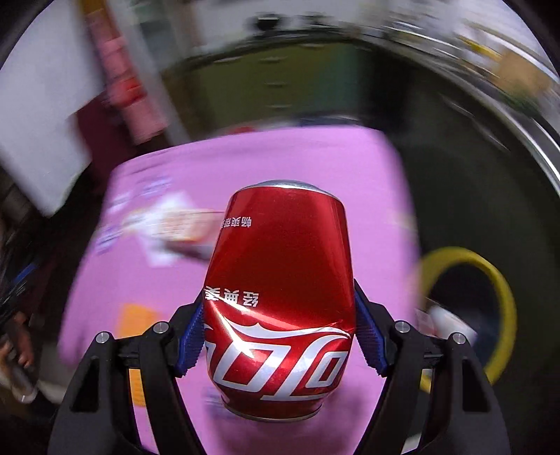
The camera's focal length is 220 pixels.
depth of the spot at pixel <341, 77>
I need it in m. That's 1.343 metres.
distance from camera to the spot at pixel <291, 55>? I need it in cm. Roughly 121.2 centimetres.
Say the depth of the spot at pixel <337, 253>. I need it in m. Around 0.094 metres.
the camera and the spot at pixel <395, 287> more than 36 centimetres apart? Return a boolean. false
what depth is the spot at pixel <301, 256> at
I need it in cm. The camera is 9.1 centimetres from the spot at pixel <301, 256>.
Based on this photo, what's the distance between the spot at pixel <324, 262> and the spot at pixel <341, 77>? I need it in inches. I'd say 71.4 inches.
